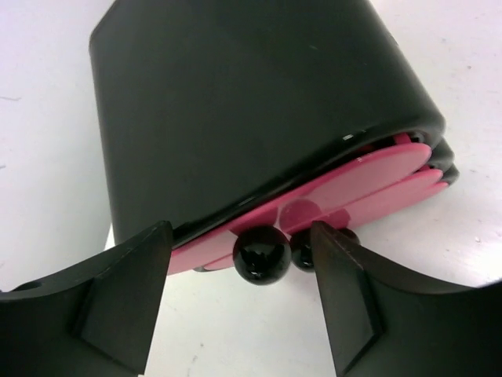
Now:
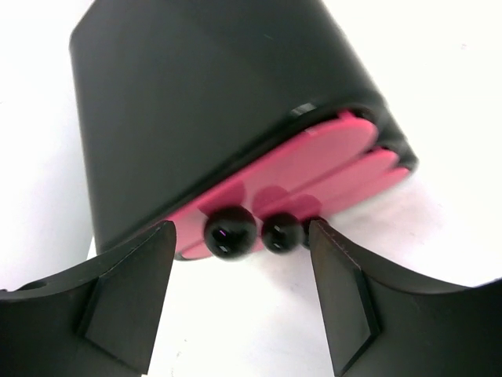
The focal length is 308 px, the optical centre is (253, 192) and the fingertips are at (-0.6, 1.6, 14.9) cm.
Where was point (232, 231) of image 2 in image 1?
[263, 253]
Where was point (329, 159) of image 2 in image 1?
[374, 182]
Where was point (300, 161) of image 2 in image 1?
[343, 186]
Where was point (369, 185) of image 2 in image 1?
[405, 200]
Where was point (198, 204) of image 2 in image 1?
[229, 227]
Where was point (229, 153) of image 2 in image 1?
[268, 177]
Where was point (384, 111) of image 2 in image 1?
[441, 133]
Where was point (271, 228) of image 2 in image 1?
[301, 245]
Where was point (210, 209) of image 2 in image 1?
[241, 229]
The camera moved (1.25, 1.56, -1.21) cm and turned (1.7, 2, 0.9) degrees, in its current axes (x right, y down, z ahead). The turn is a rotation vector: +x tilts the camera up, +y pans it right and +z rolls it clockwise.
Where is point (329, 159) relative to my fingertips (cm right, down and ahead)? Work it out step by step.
Match in image 1: (374, 182)
Lens distortion: small
Without the rotation = (374, 182) rotated by (-1.7, -2, -0.9) degrees = (362, 189)
Shift in x = 362 - 329 = 33 px
Pixels from centre = 362 - 253 = 109 px
Depth = (focal length * move right - pixels from centre * move ahead) / shift = (308 * 1.25 - 109 * (-1.21)) / 33 = (385 - (-131.89)) / 33 = 516.89 / 33 = 15.7 cm
Right of the camera = (x - centre x) * depth / focal length = (329 - 253) * 15.7 / 308 = 3.9 cm
Down from the camera = (y - centre y) * depth / focal length = (159 - 192) * 15.7 / 308 = -1.7 cm
Offset = (right, down, depth) - fingertips = (3.9, -1.7, 15.7) - (-0.6, 1.6, 14.9) = (4.5, -3.3, 0.8) cm
Would closing now pinch that exact spot? no
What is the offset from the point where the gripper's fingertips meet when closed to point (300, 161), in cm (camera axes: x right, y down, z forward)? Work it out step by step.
Match in image 1: (343, 186)
Lens distortion: small
Without the rotation = (343, 186) rotated by (-1.7, -2, -0.9) degrees = (331, 194)
Shift in y = 194 - 161 = 33 px
Pixels from centre = 194 - 192 = 2 px
Depth = (focal length * move down - pixels from centre * move ahead) / shift = (308 * 1.56 - 2 * (-1.21)) / 33 = (480.48 - (-2.42)) / 33 = 482.9 / 33 = 14.6 cm
Right of the camera = (x - centre x) * depth / focal length = (300 - 253) * 14.6 / 308 = 2.2 cm
Down from the camera = (y - centre y) * depth / focal length = (161 - 192) * 14.6 / 308 = -1.5 cm
Offset = (right, down, depth) - fingertips = (2.2, -1.5, 14.6) - (-0.6, 1.6, 14.9) = (2.8, -3.1, -0.3) cm
Would closing now pinch that exact spot? no
